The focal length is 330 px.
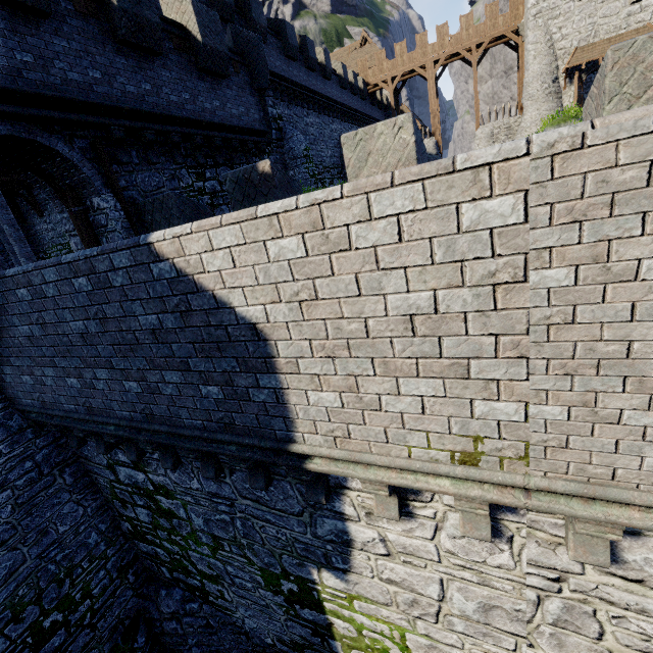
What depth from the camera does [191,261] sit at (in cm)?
319

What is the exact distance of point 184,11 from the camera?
10438 millimetres

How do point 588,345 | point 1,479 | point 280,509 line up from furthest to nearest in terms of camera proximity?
point 1,479
point 280,509
point 588,345

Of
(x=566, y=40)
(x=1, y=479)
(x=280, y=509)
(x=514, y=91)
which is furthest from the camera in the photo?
(x=514, y=91)

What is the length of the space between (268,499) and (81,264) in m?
4.30

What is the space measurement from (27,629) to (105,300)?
26.6ft

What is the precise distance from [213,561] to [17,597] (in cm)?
395

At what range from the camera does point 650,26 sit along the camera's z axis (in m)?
23.7

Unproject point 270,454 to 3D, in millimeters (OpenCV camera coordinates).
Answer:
(-702, 1616, 4121)

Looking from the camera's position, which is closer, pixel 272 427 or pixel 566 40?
pixel 272 427

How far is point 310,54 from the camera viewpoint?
23516 millimetres

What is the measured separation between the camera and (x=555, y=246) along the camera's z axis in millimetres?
1979

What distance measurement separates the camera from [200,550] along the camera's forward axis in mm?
7219

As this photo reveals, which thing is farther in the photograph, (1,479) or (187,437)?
(1,479)

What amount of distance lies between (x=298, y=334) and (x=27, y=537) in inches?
333

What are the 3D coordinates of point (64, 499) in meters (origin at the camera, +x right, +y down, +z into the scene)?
(-6.06, 4.01, 7.56)

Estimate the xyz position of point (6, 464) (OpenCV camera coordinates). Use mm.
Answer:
(-6548, 2830, 6684)

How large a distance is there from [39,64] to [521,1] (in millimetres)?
38110

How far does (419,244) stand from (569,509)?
2570 mm

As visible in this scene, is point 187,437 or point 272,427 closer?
point 272,427

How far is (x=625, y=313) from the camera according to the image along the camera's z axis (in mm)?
1978

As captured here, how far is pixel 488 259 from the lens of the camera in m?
2.15

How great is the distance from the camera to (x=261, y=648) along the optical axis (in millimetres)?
8031
